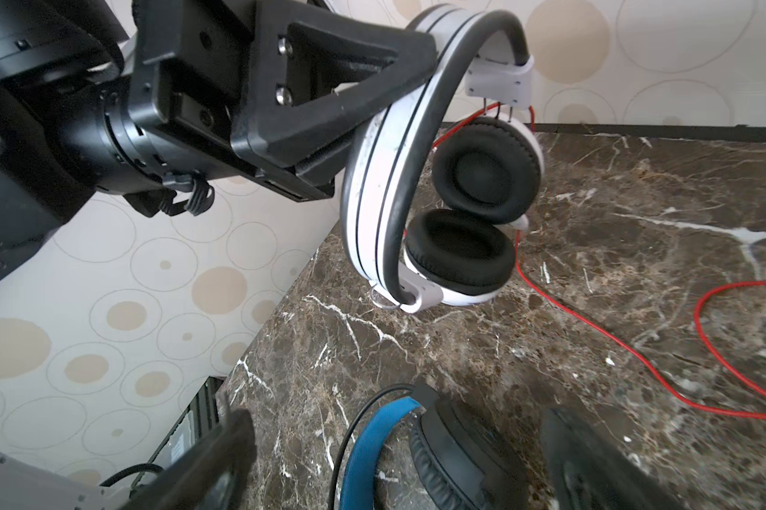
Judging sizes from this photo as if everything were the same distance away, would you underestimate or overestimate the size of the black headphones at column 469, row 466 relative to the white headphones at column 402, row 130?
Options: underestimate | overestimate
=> underestimate
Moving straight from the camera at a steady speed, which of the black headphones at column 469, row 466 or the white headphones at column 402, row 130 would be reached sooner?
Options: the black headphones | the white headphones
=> the white headphones
